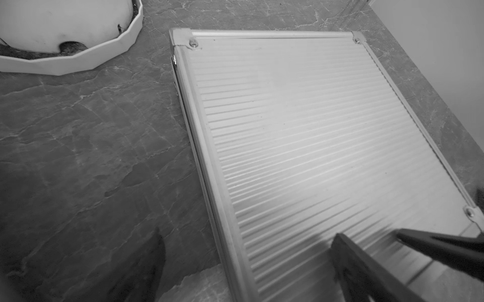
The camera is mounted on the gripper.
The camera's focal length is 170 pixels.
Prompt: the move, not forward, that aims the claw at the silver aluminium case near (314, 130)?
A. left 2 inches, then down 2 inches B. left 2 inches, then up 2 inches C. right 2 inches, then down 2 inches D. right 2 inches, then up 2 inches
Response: D.

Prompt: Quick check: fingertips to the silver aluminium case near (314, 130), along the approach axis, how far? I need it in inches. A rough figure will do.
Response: 2 inches

